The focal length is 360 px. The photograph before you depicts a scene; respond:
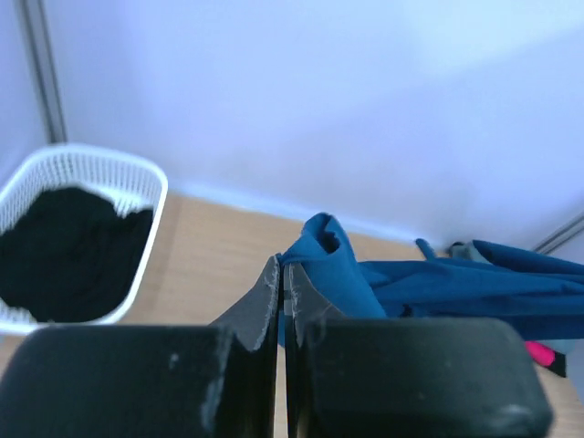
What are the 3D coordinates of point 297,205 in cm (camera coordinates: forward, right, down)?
(84.9, 1.2, -3.6)

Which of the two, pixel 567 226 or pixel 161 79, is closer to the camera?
pixel 161 79

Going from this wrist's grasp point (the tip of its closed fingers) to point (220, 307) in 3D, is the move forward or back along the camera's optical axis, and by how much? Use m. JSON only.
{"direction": "forward", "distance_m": 0.499}

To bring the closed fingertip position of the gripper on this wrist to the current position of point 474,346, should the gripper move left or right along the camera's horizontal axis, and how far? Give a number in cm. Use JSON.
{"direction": "right", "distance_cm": 2.0}

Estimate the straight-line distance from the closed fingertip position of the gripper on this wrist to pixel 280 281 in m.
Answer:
0.032

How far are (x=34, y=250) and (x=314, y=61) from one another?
54.0cm

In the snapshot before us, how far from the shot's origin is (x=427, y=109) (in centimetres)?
65.8

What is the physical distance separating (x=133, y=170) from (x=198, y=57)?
25.4cm

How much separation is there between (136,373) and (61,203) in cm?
72.2

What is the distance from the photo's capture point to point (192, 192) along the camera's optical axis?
79.9cm

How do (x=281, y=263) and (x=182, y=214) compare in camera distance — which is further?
(x=182, y=214)

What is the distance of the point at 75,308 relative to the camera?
52.5 centimetres

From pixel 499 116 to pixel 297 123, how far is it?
37.9 centimetres

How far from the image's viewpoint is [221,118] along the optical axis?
2.206 feet

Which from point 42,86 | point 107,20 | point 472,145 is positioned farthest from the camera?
point 472,145

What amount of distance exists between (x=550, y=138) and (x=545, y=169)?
0.086 meters

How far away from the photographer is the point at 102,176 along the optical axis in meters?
0.703

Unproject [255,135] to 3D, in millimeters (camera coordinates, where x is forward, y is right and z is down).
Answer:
(702, -72, -167)

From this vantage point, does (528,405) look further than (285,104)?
No

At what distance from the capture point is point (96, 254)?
58.9 centimetres

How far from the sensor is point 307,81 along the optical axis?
2.027ft

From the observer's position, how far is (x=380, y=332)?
34 millimetres

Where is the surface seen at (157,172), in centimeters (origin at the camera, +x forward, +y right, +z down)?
(68.3, -25.9, -9.2)

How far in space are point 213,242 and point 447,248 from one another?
0.622m

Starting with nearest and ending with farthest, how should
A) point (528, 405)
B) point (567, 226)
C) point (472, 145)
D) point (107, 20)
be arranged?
point (528, 405) < point (107, 20) < point (472, 145) < point (567, 226)

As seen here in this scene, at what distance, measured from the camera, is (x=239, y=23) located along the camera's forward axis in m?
0.548

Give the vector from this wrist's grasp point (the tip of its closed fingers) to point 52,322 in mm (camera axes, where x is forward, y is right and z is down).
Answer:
(363, -344, 129)
